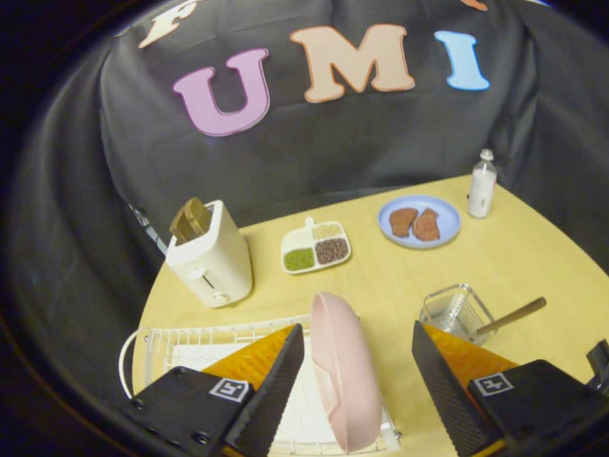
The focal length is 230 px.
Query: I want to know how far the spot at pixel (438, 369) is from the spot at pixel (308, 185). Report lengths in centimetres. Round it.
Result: approx 77 cm
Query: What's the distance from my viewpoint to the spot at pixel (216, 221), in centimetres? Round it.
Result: About 45 cm.
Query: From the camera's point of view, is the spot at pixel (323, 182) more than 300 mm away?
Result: Yep
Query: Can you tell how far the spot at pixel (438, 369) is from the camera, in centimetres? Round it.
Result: 7 cm.
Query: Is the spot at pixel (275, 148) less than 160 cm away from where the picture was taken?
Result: Yep
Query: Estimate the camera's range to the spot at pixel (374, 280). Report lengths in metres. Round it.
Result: Depth: 0.43 m.
